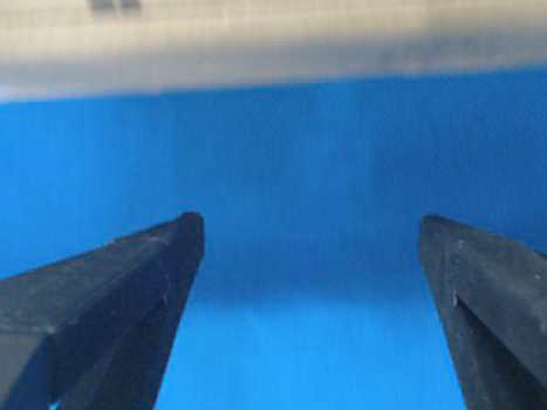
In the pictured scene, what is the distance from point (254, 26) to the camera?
0.129 meters

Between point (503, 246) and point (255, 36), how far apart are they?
55 millimetres

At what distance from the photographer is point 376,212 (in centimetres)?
19.8

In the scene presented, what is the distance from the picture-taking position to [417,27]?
0.129 metres

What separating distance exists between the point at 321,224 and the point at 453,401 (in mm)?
59

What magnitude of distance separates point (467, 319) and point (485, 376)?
1.2 centimetres

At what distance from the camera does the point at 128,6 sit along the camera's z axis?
5.09 inches

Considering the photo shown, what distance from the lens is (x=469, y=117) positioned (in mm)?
196

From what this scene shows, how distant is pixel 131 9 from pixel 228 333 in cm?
9.9

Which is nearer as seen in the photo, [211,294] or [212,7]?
[212,7]

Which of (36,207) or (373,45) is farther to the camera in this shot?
(36,207)

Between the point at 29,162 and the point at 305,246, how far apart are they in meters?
0.075

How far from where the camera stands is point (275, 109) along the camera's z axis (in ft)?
0.647

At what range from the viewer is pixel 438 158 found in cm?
19.7

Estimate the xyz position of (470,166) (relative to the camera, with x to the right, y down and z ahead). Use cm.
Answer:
(5.1, -1.0, 19.7)

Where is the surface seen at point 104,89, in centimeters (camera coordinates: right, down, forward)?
(-4.1, -2.8, 18.6)

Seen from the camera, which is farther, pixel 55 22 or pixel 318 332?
pixel 318 332

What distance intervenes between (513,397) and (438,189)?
8.6 cm

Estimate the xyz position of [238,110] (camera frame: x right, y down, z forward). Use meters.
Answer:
(-0.009, -0.024, 0.198)

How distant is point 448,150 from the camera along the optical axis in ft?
0.645

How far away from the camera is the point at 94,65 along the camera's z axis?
14.2cm
